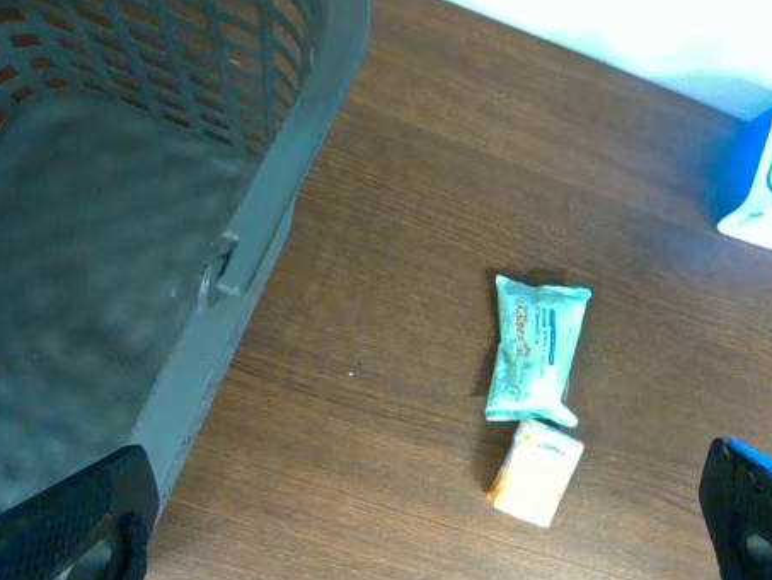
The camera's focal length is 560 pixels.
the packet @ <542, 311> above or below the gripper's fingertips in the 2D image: above
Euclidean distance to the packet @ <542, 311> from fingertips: 407 millimetres
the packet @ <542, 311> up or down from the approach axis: down
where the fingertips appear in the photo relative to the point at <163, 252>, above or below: below
